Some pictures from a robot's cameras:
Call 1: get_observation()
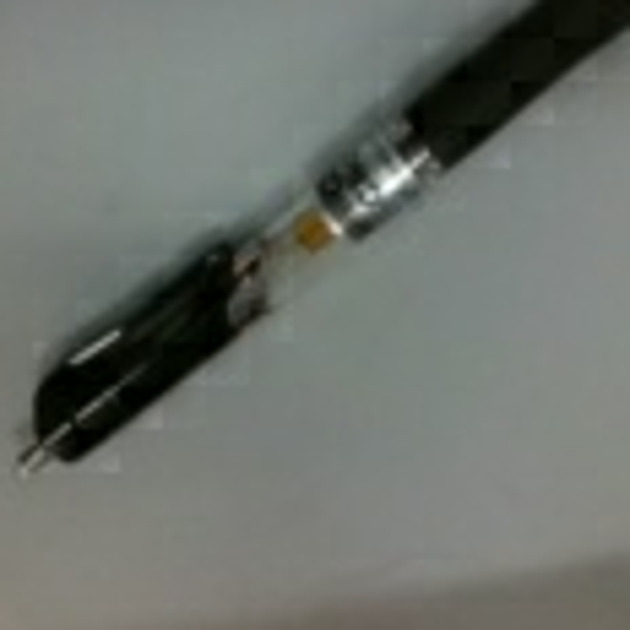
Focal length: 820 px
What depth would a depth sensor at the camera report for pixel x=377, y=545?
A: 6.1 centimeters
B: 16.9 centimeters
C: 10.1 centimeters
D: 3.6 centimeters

B

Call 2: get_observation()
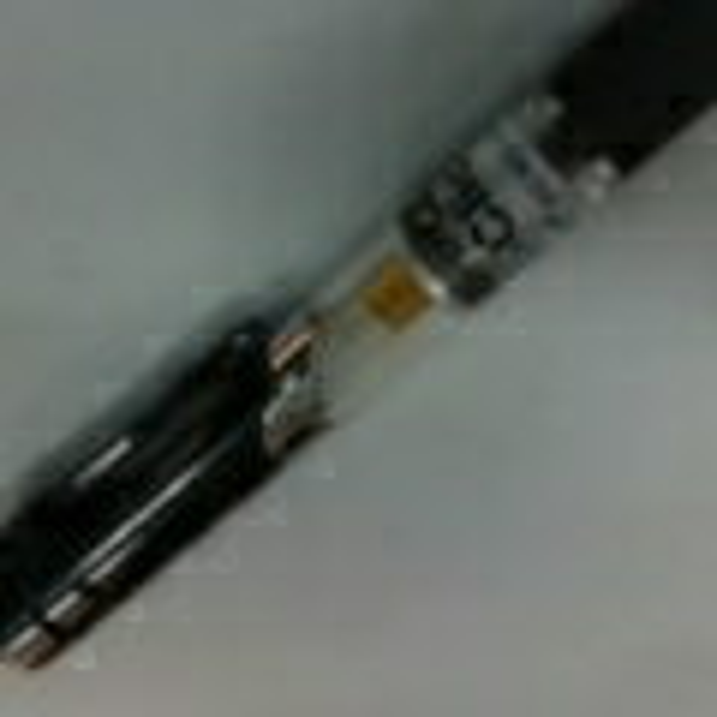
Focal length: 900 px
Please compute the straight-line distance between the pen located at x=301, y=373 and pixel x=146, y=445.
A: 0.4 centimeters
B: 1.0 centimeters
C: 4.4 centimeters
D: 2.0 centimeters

D

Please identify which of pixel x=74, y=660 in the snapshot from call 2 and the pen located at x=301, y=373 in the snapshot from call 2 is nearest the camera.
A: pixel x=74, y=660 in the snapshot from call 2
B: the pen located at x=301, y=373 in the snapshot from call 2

B

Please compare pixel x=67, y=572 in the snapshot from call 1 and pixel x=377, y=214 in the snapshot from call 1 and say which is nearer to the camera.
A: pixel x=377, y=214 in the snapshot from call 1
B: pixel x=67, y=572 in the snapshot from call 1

A

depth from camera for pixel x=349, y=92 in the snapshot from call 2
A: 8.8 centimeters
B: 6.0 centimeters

A

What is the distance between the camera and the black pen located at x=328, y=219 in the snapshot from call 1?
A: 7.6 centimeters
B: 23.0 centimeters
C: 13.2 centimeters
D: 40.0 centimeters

C

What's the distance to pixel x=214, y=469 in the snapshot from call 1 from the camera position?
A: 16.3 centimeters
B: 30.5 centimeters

A

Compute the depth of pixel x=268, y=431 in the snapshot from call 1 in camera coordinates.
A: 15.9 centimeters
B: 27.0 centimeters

A

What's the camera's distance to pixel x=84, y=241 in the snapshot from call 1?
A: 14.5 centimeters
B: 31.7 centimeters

A

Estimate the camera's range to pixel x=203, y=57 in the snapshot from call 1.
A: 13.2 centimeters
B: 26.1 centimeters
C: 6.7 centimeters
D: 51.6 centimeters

A

